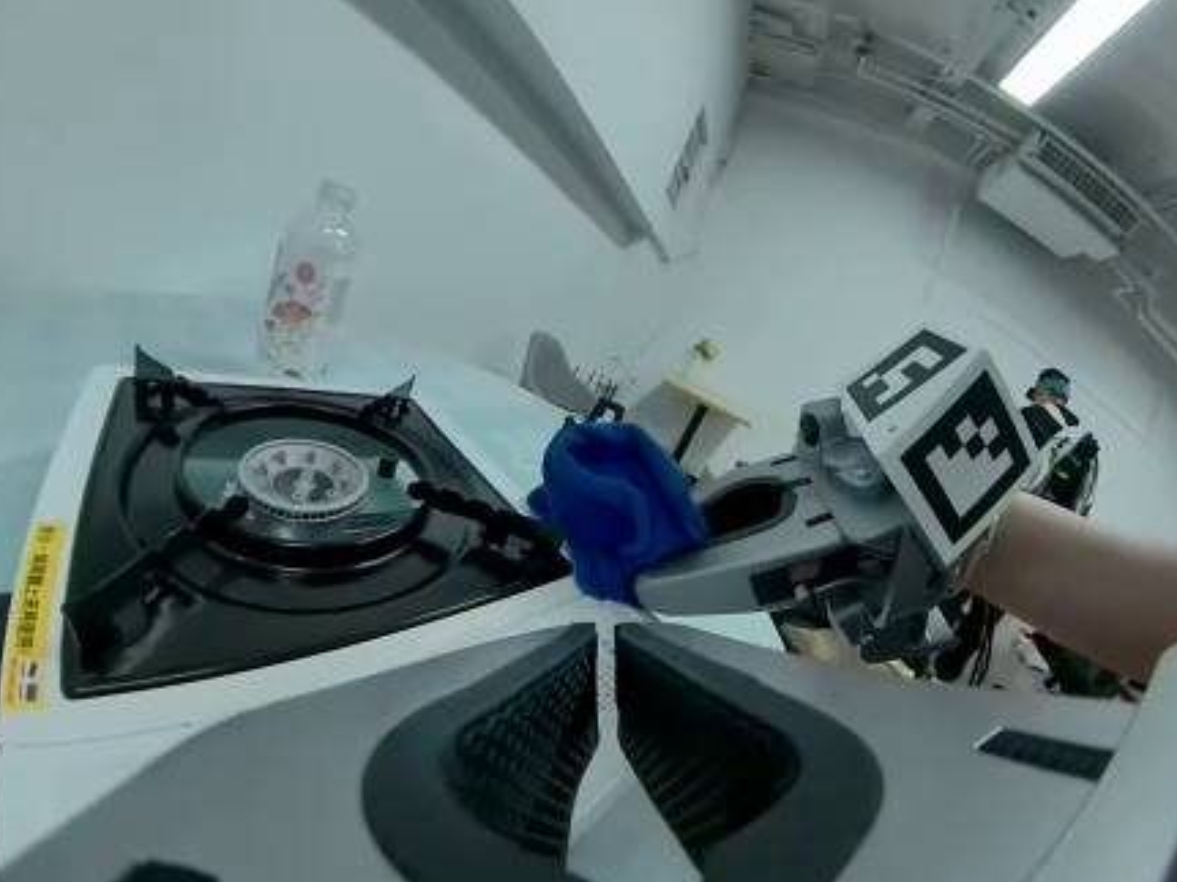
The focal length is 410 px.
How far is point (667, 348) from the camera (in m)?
2.965
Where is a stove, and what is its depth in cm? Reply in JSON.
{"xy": [268, 522], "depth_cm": 14.8}
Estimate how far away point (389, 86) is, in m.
0.631
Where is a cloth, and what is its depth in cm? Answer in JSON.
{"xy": [618, 503], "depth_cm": 18.4}
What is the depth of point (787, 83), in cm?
230.7
